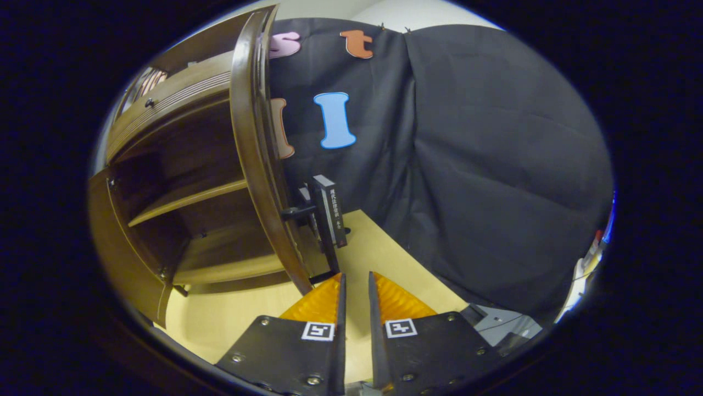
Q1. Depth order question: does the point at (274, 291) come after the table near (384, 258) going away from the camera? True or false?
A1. False.

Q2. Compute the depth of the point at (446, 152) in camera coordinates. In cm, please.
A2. Roughly 69.9 centimetres.

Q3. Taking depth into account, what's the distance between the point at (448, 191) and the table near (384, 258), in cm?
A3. Roughly 50.1 centimetres.

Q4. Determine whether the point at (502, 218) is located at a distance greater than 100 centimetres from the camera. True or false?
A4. False.

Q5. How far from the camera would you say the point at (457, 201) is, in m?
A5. Roughly 0.706 metres.

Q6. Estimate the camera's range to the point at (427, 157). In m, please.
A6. Roughly 0.802 metres.

